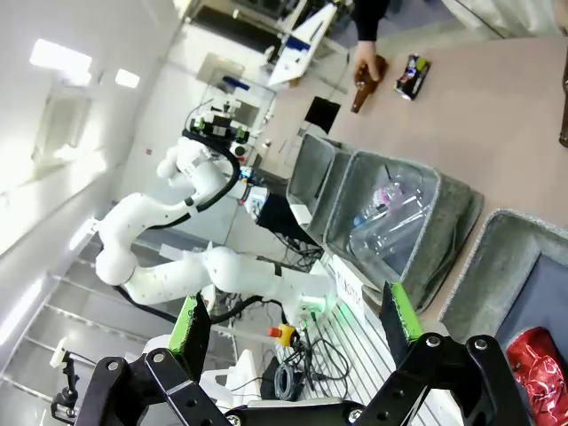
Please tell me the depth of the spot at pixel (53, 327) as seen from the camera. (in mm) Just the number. 3015
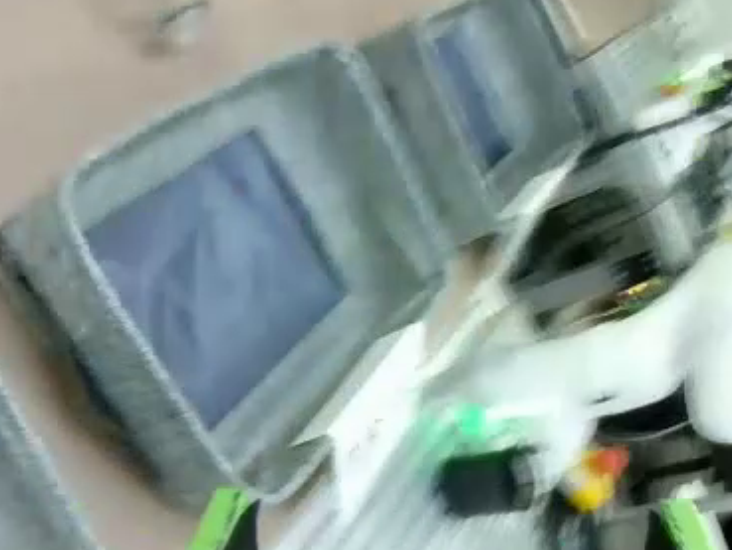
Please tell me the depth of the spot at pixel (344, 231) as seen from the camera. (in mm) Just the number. 601
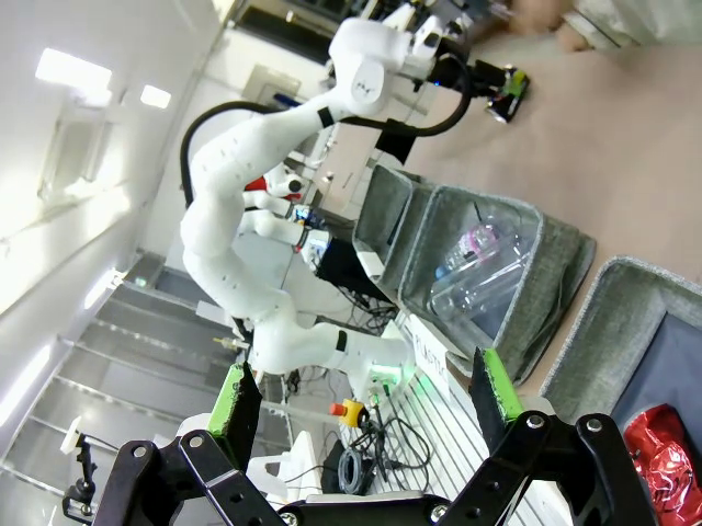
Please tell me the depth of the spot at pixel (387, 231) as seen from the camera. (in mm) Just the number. 1020
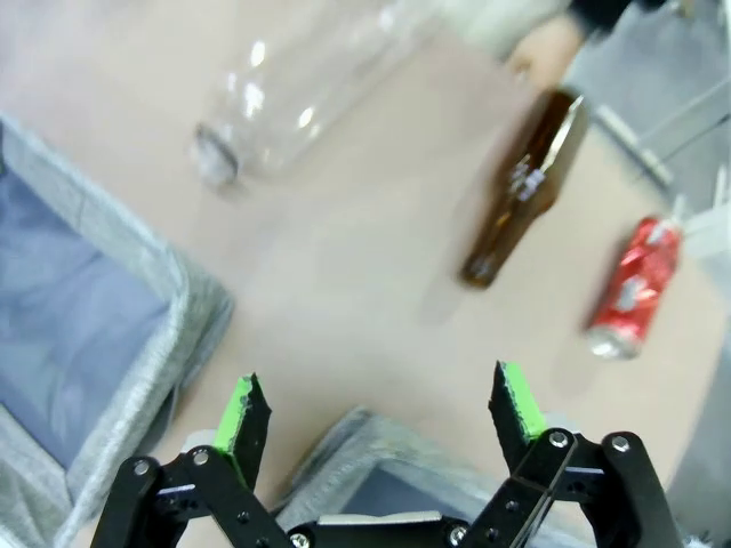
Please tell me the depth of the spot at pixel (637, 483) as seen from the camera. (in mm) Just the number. 73
